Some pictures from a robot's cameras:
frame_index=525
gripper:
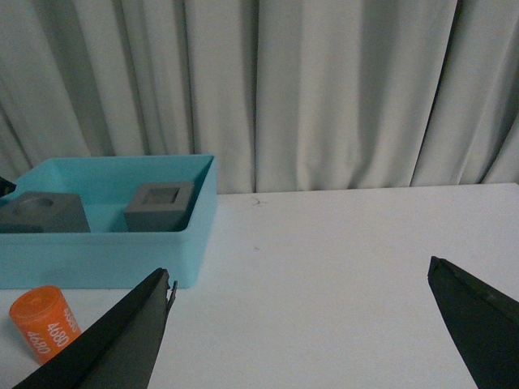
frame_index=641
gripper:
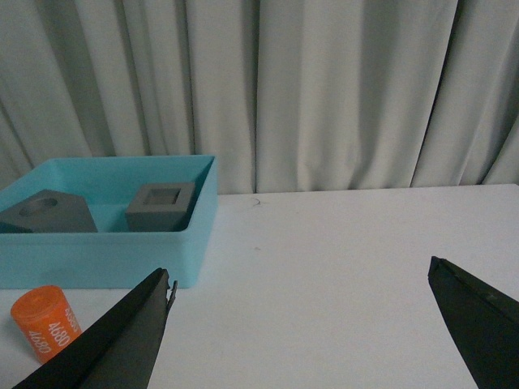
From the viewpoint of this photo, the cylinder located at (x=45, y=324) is 32.2 cm away.
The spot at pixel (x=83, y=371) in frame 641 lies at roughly 6.1 cm from the camera.
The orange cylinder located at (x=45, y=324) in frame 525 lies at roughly 32.0 cm from the camera.
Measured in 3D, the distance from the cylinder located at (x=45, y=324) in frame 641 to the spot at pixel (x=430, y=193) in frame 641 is 67.4 cm.
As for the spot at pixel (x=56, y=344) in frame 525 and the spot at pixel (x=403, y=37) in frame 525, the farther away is the spot at pixel (x=403, y=37) in frame 525.
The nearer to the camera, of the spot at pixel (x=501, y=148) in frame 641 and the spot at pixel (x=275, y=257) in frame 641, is the spot at pixel (x=275, y=257) in frame 641.
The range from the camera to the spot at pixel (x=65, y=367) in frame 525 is 6.3 cm.
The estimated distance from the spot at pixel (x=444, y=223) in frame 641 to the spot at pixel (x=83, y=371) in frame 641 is 62.5 cm.
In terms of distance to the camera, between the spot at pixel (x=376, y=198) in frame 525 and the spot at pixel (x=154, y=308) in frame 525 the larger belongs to the spot at pixel (x=376, y=198) in frame 525.
